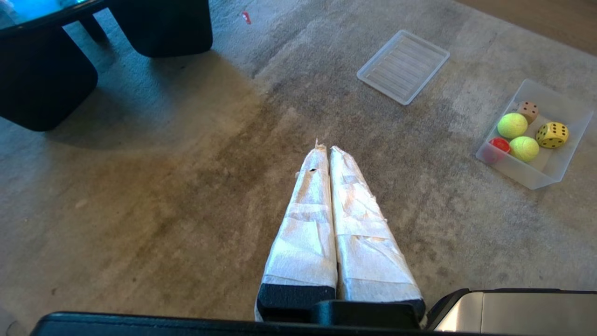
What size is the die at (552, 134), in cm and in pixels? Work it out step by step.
True size ≈ 6.7 cm
Opposite edges: (550, 148), (554, 122)
Size in the image = √((554 − 550)² + (148 − 122)²) = 26 px
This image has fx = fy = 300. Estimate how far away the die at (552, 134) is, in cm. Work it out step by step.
Depth = focal length × true size ÷ size in the image = 300 × 6.7 ÷ 26 = 77.3 cm
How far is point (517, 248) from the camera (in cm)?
69.0
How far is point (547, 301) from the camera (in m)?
0.41
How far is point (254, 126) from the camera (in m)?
0.85
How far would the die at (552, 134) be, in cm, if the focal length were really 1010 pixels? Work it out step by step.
Depth = focal length × true size ÷ size in the image = 1010 × 6.7 ÷ 26 = 260.3 cm
